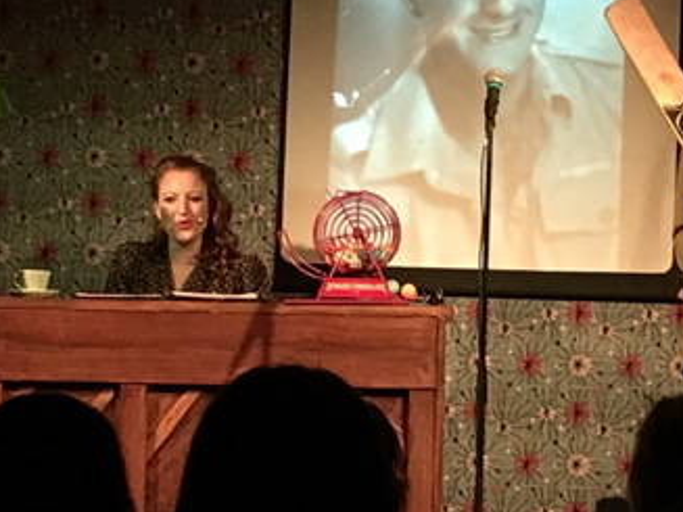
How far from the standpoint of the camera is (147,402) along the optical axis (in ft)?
14.4

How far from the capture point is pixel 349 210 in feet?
17.4

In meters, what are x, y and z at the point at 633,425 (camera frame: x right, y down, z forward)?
(0.89, 0.52, 5.40)

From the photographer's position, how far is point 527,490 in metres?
5.42

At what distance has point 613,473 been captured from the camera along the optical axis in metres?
5.38

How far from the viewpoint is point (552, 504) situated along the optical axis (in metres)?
5.40

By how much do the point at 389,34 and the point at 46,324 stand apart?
1.69 m

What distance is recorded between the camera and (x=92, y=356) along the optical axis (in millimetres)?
4403

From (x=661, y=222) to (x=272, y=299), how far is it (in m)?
1.55

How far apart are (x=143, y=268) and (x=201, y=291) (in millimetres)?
250

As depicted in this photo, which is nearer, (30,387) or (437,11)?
(30,387)

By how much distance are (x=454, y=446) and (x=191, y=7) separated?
1.61 metres

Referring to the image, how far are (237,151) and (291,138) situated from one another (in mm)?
179

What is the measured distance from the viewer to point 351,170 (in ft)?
18.3

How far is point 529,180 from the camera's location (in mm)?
5492

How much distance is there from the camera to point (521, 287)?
546 centimetres

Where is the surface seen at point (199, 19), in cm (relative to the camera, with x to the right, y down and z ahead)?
(-45, -75, 570)

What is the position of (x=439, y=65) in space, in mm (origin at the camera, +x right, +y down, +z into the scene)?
(305, -591, 5558)

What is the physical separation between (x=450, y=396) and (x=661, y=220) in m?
0.84

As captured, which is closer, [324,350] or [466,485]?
[324,350]

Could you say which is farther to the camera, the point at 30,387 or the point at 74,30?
the point at 74,30
